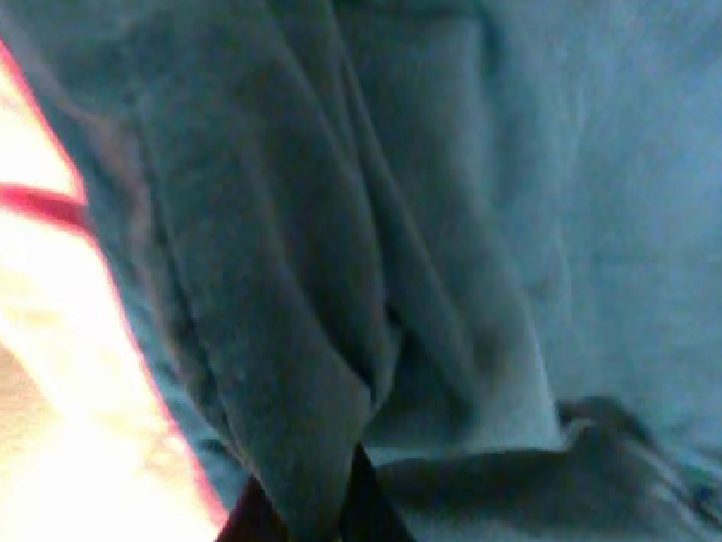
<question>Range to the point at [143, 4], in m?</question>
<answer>0.142</answer>
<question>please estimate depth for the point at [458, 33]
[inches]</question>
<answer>6.5</answer>
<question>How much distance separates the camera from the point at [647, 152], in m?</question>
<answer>0.186</answer>
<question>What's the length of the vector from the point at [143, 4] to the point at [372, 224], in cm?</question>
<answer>8.5</answer>
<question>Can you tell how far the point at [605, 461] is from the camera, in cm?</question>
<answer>20.1</answer>
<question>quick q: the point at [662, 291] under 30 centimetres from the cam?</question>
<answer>yes</answer>
